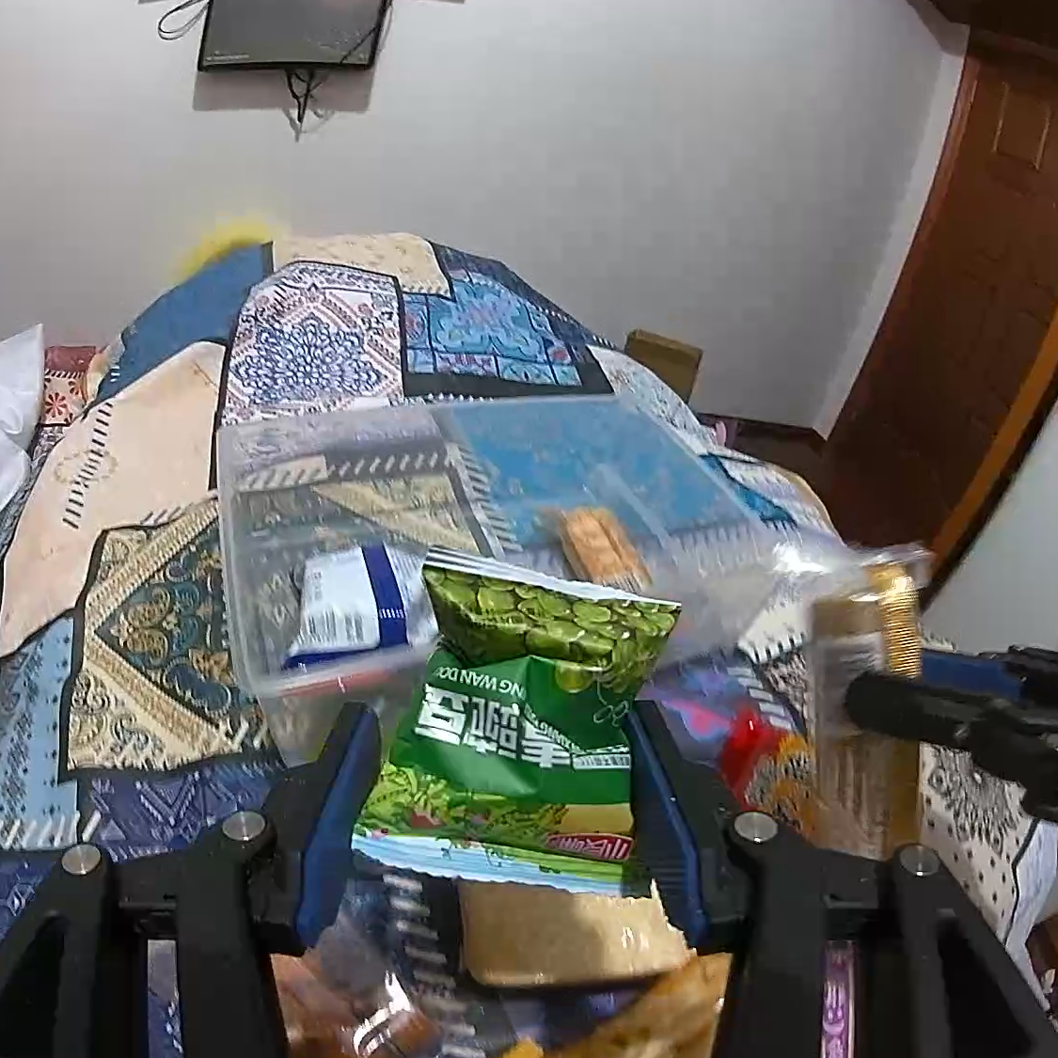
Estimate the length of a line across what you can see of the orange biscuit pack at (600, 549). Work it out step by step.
Physical span ≈ 3.8 cm
Edge pixels: (567, 564), (628, 537)
Apparent span = √((628 - 567)² + (564 - 537)²) = 67 px
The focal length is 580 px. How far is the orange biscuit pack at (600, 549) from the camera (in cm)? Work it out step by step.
Distance from the camera = focal length · physical span / apparent span = 580 · 3.8 / 67 = 32.9 cm
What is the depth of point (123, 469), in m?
0.36
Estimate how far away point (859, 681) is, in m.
0.15
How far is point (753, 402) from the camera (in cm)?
193.3
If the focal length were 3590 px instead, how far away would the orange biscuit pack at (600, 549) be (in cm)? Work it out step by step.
Distance from the camera = focal length · physical span / apparent span = 3590 · 3.8 / 67 = 203.6 cm
